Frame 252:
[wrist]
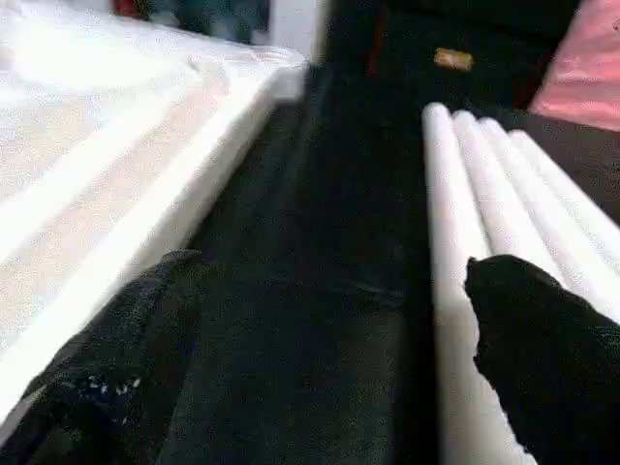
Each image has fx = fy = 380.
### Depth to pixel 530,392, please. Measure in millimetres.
Around 73 mm

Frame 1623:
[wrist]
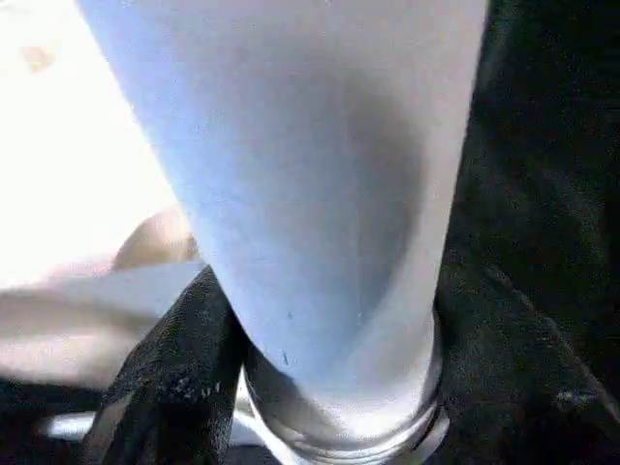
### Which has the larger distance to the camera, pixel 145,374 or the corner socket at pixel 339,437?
The corner socket at pixel 339,437

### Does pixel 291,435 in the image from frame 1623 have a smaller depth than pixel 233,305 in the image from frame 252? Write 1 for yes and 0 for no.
1

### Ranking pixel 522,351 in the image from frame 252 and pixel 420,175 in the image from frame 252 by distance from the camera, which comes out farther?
Pixel 420,175 in the image from frame 252

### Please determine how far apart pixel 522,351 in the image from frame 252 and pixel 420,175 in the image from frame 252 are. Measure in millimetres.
Around 337 mm

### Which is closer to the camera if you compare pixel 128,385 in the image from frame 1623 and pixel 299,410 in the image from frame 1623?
Pixel 128,385 in the image from frame 1623

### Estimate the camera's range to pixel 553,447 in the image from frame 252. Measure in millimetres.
Around 67 mm

